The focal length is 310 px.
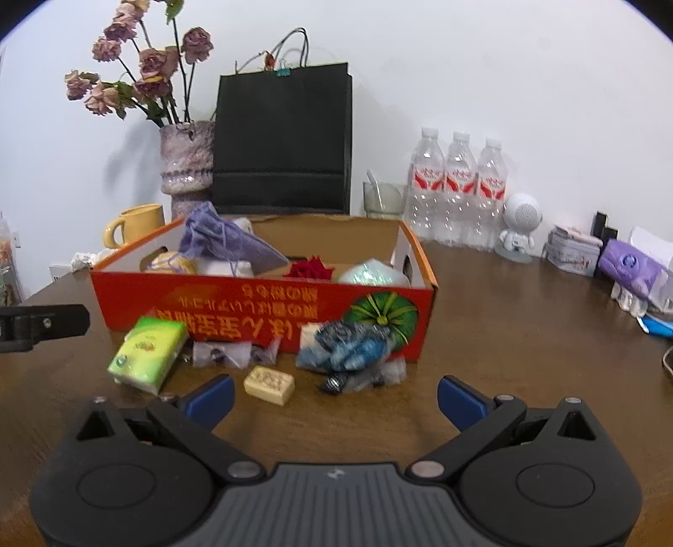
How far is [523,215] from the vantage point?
49.8 cm

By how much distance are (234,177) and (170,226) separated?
18.6 cm

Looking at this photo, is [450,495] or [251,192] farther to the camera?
[251,192]

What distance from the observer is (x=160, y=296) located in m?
0.245

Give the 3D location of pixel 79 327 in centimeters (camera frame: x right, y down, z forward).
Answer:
(-15.5, 1.4, 14.0)

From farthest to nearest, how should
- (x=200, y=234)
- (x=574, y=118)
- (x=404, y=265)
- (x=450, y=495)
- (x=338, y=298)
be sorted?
(x=574, y=118), (x=404, y=265), (x=200, y=234), (x=338, y=298), (x=450, y=495)

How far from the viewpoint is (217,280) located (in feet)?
0.760

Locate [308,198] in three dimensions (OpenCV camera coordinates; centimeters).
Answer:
(-4.9, -18.1, 51.6)

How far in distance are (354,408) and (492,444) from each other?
15.3 centimetres

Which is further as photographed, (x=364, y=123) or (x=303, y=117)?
(x=364, y=123)

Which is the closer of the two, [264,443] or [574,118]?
[264,443]

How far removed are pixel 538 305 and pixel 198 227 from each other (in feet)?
1.397

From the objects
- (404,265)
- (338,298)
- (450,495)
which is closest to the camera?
(450,495)

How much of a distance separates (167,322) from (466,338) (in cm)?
28.2

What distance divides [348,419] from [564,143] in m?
0.680

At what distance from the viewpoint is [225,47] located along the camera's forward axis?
1.604 feet

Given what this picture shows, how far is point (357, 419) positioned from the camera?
203mm

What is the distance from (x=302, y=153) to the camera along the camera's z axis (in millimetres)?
484

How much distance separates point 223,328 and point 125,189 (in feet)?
2.434

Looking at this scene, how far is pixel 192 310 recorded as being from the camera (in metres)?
0.248

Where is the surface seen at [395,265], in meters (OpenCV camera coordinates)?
(0.080, -0.053, 0.427)

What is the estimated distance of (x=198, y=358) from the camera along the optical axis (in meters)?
0.238

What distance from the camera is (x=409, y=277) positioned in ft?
1.081
